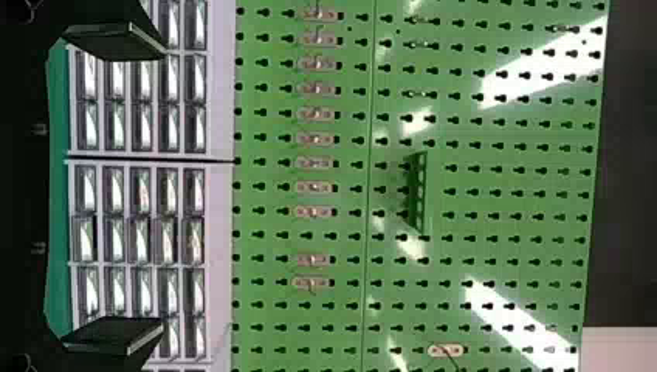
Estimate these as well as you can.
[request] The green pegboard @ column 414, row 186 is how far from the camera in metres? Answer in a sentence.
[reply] Measured from the camera, the green pegboard @ column 414, row 186 is 0.681 m away.
